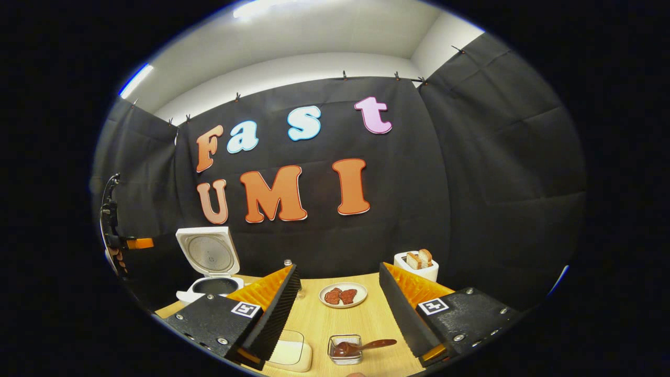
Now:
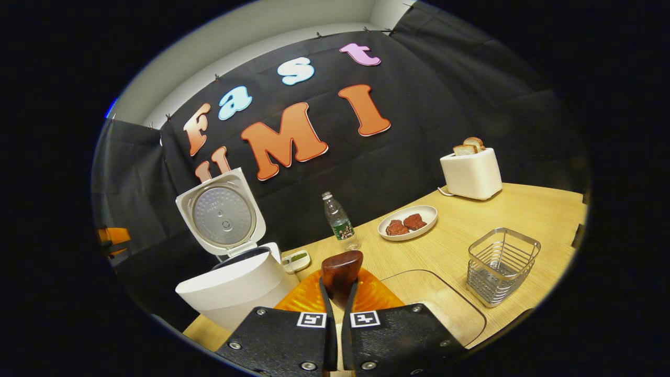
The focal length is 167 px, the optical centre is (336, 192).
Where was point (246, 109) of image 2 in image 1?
[250, 151]
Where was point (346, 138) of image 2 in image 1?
[325, 211]
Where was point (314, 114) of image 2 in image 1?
[304, 181]
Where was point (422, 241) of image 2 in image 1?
[341, 312]
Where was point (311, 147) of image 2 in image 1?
[293, 211]
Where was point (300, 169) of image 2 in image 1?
[280, 225]
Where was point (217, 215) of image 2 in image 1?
[206, 252]
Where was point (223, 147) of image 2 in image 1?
[223, 180]
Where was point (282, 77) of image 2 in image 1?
[289, 128]
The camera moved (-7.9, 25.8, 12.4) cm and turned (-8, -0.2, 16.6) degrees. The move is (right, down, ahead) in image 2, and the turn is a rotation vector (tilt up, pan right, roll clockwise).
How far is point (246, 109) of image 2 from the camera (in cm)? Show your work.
In image 1: (250, 151)
Lens distortion: too large to triangulate
Depth by eye ≈ 65.4 cm
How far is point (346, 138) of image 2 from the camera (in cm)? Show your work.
In image 1: (325, 211)
Lens distortion: too large to triangulate
Depth by eye ≈ 67.5 cm
